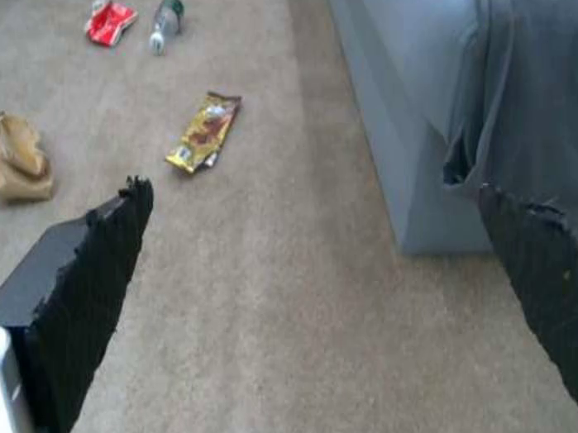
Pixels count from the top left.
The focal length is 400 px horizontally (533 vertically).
### Where along the depth axis is the surface at (278, 189), counting from the camera, in millimetres?
Around 681 mm.

### depth of the snack packet at pixel (205, 130)
[millimetres]
Around 762 mm.

### Which is the more faraway one, the surface at (242, 283) or the surface at (105, 273)?
The surface at (242, 283).

